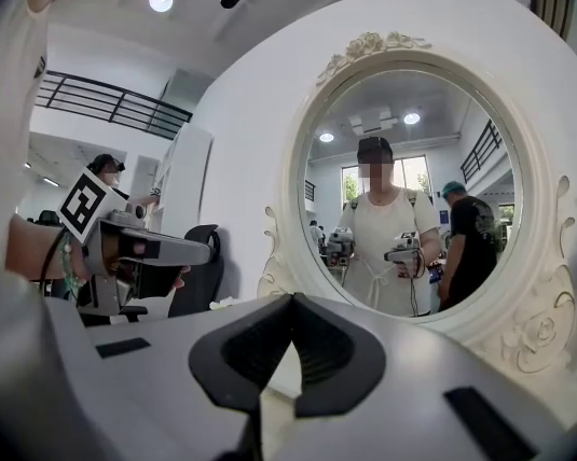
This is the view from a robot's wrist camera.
1. So how far is the spot at (303, 108) from the spot at (276, 102) in cm?
37.9 centimetres
2. Given the spot at (218, 214) and the spot at (279, 186), return the one farther from the camera.
The spot at (218, 214)
3. If I'm looking through this camera, how far away is the spot at (303, 108) in cm?
36.2 centimetres
4. How far back from the lens is the spot at (219, 82) in cm?
165.2 centimetres
